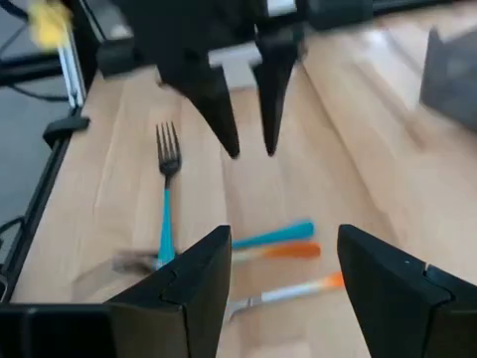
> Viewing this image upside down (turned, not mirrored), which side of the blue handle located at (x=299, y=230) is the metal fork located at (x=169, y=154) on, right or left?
right
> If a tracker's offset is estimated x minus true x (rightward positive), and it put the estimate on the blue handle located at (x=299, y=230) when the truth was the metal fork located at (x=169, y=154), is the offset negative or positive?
positive
